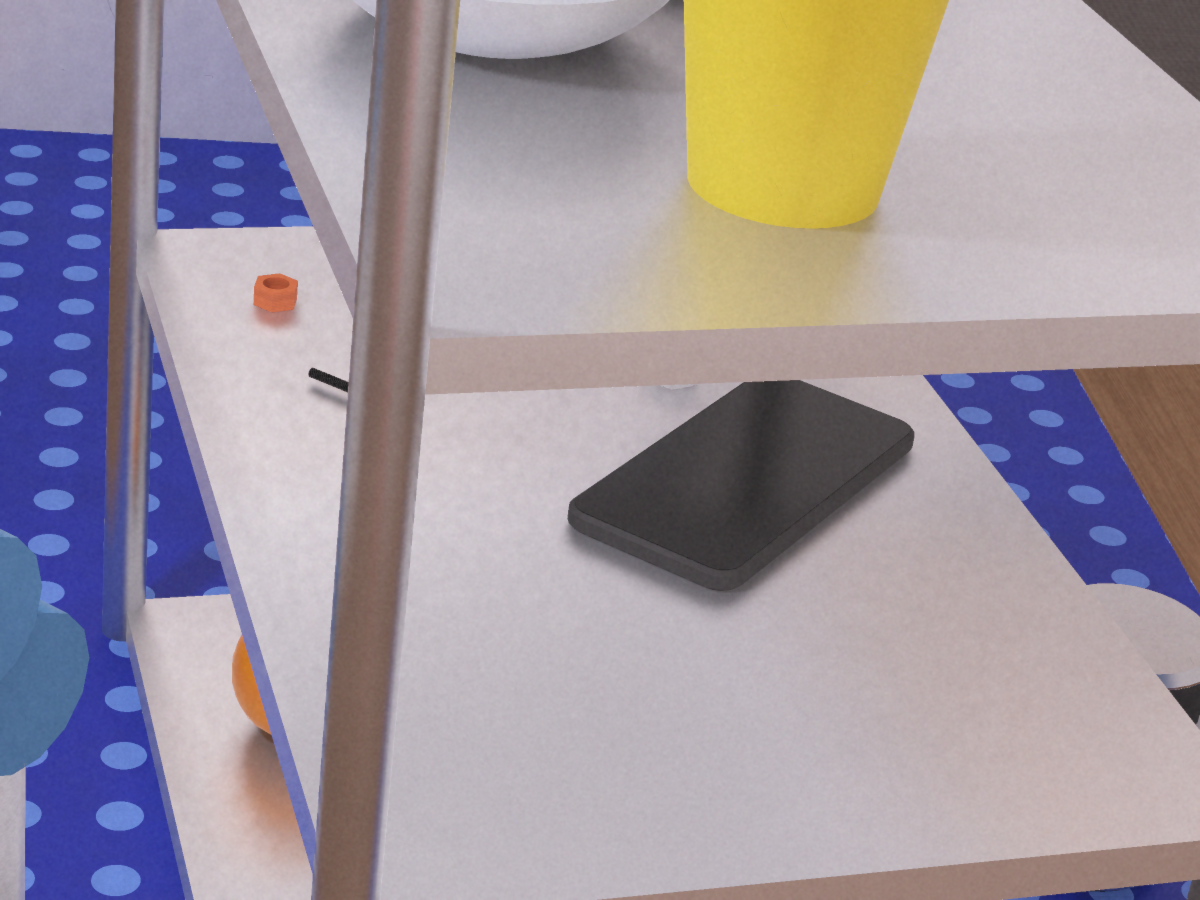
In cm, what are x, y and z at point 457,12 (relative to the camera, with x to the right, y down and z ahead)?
(-3.2, -9.9, 60.3)

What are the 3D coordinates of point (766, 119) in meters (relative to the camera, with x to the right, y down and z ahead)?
(0.044, -0.088, 0.712)

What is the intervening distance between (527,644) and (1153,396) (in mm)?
2519

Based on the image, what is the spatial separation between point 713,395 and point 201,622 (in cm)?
28.4

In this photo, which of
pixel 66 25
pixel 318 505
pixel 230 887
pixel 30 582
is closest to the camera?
pixel 30 582

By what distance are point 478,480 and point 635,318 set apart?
291mm

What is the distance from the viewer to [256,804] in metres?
1.07

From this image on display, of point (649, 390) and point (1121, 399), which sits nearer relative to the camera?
point (649, 390)

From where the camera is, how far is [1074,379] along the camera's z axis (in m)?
1.52

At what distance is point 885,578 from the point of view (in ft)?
3.04

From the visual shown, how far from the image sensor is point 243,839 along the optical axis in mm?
1053

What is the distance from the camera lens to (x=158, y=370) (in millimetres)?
1408

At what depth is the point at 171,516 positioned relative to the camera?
1.28 meters

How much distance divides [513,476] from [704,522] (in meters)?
0.07

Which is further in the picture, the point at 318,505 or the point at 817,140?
the point at 318,505

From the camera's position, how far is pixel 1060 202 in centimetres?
76.6

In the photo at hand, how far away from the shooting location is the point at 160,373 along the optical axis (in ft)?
4.61

